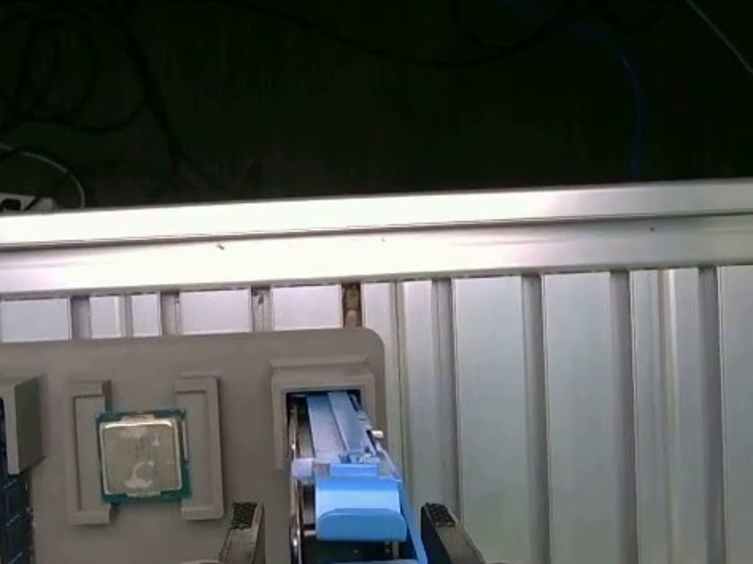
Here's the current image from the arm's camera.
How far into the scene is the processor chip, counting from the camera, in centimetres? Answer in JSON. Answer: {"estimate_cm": 25.7}
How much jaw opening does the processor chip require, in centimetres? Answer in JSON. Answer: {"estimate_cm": 3.7}
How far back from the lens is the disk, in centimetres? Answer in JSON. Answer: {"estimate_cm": 12.2}
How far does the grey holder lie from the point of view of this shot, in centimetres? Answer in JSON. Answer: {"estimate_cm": 26.8}
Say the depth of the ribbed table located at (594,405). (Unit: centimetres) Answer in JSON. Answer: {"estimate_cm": 27.9}
